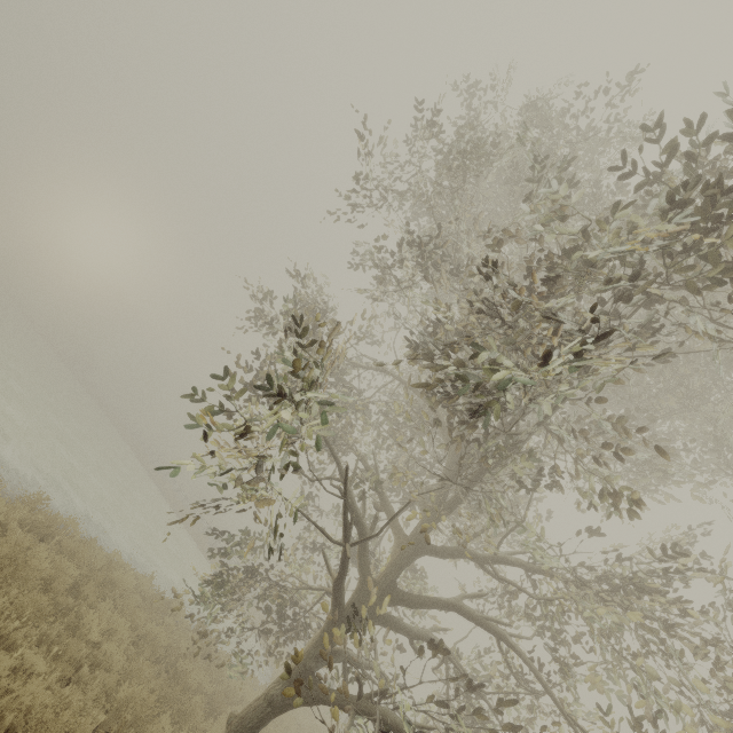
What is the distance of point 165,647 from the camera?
9375mm

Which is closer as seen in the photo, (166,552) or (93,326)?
(166,552)

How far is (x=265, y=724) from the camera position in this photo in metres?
5.74

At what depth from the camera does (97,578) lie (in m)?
8.05

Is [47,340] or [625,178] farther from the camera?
[47,340]

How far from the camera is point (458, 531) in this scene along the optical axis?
462 cm

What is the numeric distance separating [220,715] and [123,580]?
3.94 metres

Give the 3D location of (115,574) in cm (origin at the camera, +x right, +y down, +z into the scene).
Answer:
(-627, 518, 914)

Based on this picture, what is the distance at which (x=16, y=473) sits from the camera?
1093cm

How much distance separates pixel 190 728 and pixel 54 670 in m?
2.93

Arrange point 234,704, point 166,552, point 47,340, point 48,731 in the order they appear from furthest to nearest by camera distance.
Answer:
point 47,340, point 166,552, point 234,704, point 48,731

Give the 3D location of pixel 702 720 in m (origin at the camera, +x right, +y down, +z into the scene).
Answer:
(4.50, 4.75, 4.91)

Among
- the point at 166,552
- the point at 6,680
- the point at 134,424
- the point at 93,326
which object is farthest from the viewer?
the point at 134,424

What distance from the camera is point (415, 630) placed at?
7074 mm

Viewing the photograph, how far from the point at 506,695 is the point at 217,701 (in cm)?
666

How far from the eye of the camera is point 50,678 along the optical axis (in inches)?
207

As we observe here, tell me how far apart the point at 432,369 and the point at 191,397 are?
2.81 metres

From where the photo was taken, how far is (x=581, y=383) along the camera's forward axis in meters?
3.18

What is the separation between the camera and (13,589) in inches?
236

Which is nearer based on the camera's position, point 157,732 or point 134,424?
point 157,732

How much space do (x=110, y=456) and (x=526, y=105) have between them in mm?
34542
